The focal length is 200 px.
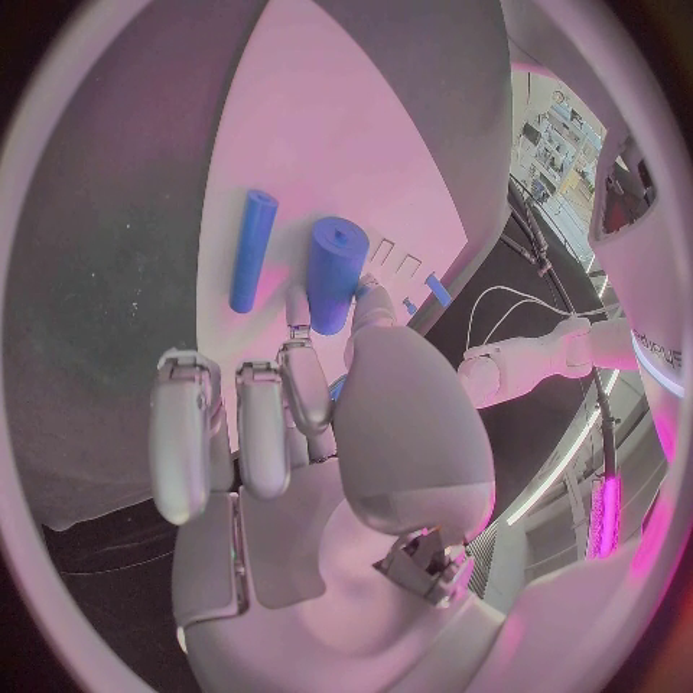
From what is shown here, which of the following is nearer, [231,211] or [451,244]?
[231,211]

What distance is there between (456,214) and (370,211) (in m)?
0.165

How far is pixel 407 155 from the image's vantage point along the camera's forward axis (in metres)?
0.104

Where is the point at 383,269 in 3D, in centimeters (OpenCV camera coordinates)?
(3.7, -5.2, 15.9)

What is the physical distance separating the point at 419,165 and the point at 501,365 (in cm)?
39.1

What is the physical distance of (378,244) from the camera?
152mm

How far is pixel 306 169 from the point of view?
7.9cm

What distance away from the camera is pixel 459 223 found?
227mm

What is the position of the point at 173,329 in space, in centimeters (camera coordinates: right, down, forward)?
(-10.0, -0.7, 9.1)

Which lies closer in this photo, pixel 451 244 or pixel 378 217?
pixel 378 217

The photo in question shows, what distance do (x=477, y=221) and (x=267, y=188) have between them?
1.176ft

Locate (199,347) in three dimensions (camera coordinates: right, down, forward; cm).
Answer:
(-9.2, 0.1, 10.8)

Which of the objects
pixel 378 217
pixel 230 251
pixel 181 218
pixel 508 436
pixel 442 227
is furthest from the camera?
pixel 508 436

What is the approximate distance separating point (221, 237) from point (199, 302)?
33 millimetres

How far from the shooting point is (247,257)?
0.078m

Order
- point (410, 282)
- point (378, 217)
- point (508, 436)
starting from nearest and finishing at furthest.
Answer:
1. point (378, 217)
2. point (410, 282)
3. point (508, 436)

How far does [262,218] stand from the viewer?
7.0cm

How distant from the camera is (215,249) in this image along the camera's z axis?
3.05 inches

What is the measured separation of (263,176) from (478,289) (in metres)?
0.797

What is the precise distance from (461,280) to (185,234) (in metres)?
0.640

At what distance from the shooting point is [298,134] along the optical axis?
0.065 meters

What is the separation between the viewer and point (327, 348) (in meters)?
0.235

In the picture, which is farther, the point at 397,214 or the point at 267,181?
the point at 397,214
